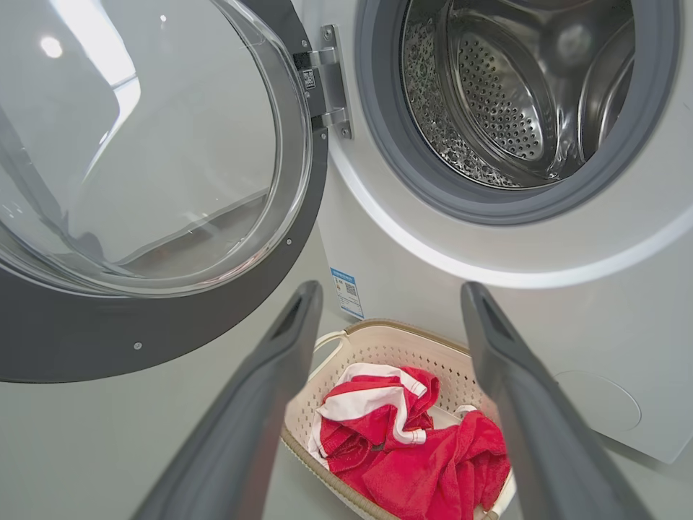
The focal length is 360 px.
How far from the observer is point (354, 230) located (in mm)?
549

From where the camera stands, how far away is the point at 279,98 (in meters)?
0.40

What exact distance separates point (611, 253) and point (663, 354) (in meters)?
0.12

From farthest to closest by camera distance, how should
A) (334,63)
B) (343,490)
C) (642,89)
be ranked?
(334,63) > (343,490) > (642,89)

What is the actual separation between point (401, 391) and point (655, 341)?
29.2 cm

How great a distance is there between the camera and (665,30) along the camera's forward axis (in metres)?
0.24

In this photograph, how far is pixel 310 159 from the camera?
44.7cm

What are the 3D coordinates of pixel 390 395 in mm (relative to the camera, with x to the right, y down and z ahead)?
(59, 182, 457)

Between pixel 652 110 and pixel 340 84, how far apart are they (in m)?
0.33

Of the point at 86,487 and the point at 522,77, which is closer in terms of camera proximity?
the point at 86,487

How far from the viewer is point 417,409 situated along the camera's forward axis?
454 mm

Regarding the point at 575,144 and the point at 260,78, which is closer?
the point at 260,78

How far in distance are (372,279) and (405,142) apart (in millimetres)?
219

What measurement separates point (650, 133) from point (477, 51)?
49.6 centimetres

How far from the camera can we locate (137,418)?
2.012ft

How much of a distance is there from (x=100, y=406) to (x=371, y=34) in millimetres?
742

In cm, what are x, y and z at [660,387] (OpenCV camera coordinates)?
(34.1, 13.8, 33.9)

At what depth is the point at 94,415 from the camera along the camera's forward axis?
633 mm

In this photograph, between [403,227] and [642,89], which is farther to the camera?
[403,227]

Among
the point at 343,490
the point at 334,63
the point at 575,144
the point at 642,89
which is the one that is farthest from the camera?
the point at 575,144

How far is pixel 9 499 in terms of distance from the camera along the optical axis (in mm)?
512

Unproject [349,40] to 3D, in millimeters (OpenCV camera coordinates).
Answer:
(4, -254, 428)

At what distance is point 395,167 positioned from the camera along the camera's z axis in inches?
18.30
